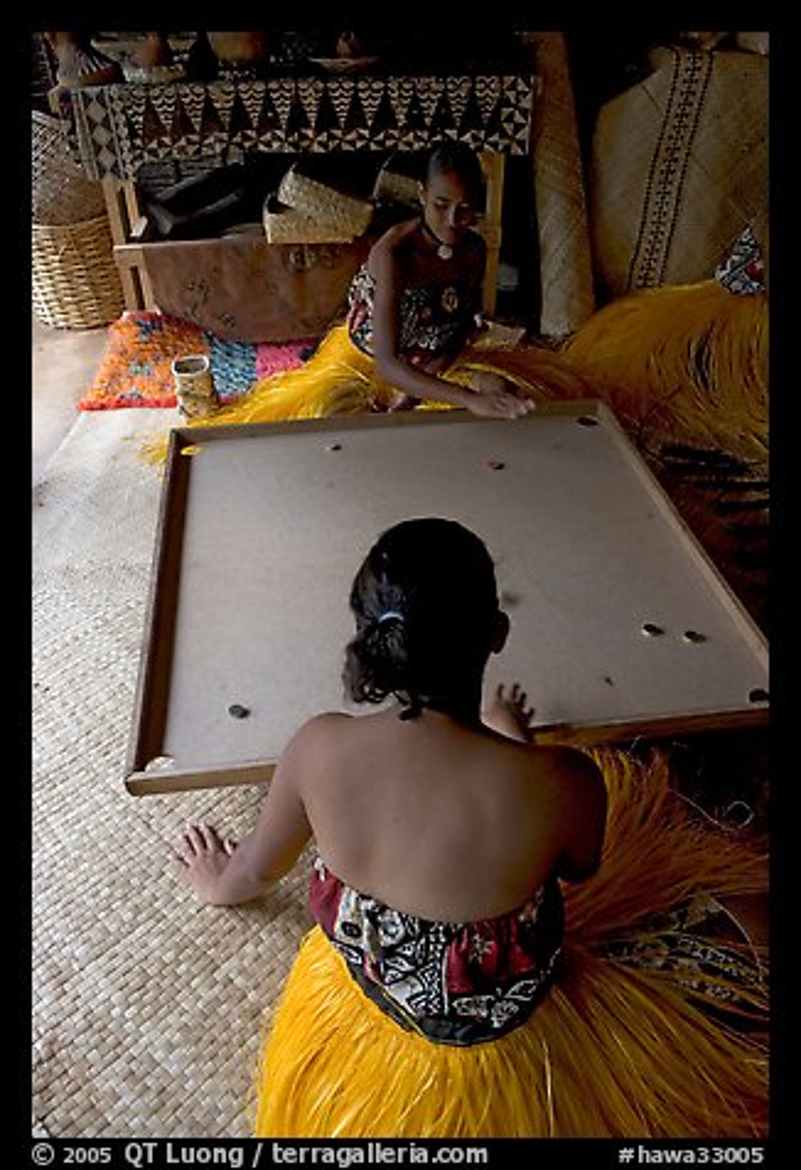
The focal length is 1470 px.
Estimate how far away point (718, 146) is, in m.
4.401
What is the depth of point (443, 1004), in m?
2.177
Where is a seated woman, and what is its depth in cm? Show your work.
Pixel: (487, 900)
Opposite edges: (350, 600), (630, 1136)
Span in pixels = sqrt((630 - 350)^2 + (1136 - 600)^2) = 605 px
True span ≈ 92.4 cm
Depth = focal length * true span / span in pixels = 1470 * 92.4 / 605 = 224.5 cm
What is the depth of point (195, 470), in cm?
316.4
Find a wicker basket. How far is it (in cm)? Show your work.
Pixel: (74, 274)
Opposite edges: (67, 224), (84, 328)
Span in pixels = sqrt((84 - 67)^2 + (328 - 224)^2) = 105 px
True span ≈ 35.6 cm
Depth = focal length * true span / span in pixels = 1470 * 35.6 / 105 = 498.4 cm
